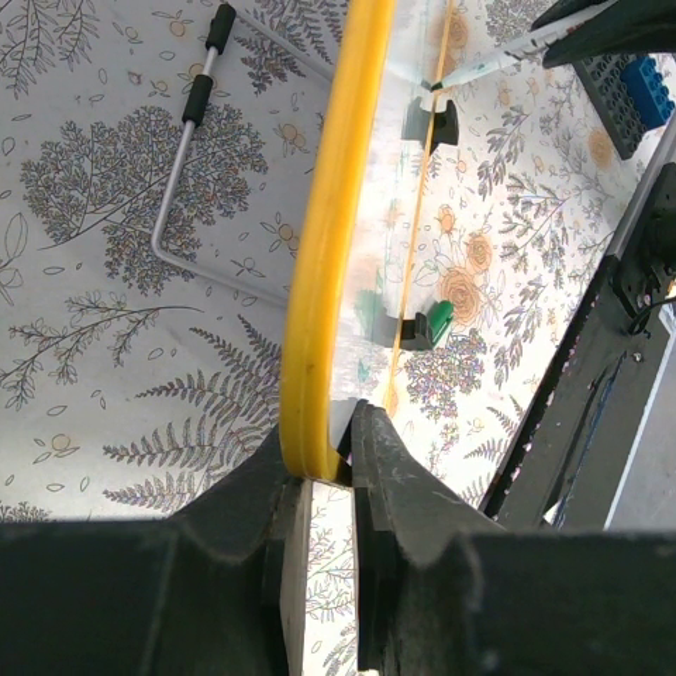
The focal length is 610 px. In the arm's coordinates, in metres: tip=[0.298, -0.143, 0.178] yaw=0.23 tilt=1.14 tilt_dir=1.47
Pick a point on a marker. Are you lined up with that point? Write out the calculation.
Marker: pixel (524, 48)
Where the gripper would land if lowered straight down: (130, 430)
Offset right in the image ≈ 0.137 m
Offset up in the image ≈ 0.183 m
Image right, in the arm's axes = (cos(yaw), sin(yaw)) = (cos(0.23), sin(0.23)) = (0.974, 0.228)
Image up, in the arm's axes = (-sin(yaw), cos(yaw)) = (-0.228, 0.974)
Move = offset right × image right + offset up × image up = 0.137 × (0.974, 0.228) + 0.183 × (-0.228, 0.974) = (0.092, 0.209) m
Target = tip + move = (0.298, -0.143) + (0.092, 0.209) = (0.390, 0.066) m
Distance to move = √(0.092² + 0.209²) = 0.228 m
Lined up (within 0.02 m)? 0.228 ≥ 0.02, so no
